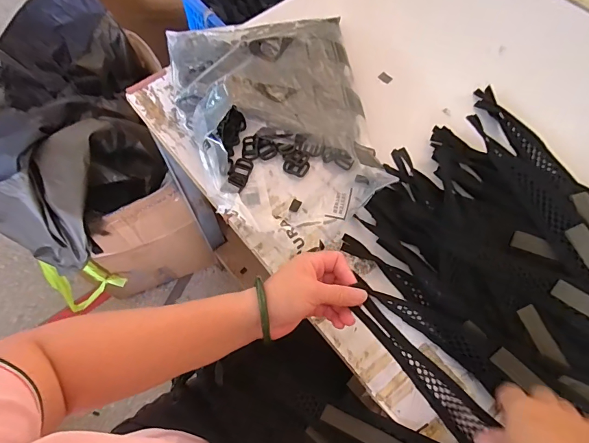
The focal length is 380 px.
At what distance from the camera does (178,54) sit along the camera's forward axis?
620mm

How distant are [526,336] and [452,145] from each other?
0.276 m

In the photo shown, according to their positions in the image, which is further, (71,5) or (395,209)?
(71,5)

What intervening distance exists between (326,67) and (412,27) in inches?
8.06

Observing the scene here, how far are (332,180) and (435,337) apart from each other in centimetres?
25.0

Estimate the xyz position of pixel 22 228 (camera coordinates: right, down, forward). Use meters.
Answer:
(-0.520, 0.016, 0.731)

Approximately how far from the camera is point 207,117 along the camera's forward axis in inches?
21.58

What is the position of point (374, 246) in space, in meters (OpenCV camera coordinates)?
(0.108, 0.036, 0.514)

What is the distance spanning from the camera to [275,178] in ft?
1.824

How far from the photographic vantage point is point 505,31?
67.1 cm

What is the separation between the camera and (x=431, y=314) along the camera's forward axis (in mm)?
458

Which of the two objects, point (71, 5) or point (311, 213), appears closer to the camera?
point (311, 213)

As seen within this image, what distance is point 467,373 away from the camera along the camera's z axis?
0.445m

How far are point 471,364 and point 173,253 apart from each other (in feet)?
2.690

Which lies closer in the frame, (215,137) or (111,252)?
(215,137)

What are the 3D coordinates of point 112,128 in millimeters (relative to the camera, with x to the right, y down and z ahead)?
(-371, -184, 804)

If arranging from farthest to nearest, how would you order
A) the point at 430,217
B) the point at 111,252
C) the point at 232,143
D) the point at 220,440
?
the point at 111,252 → the point at 232,143 → the point at 430,217 → the point at 220,440

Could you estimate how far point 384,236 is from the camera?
512 mm

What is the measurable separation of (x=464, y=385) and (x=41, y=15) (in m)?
1.151

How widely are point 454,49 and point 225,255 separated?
736 millimetres

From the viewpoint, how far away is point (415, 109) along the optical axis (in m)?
0.613

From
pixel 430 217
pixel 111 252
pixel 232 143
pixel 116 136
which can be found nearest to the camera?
pixel 430 217

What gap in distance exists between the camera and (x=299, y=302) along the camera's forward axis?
1.208ft
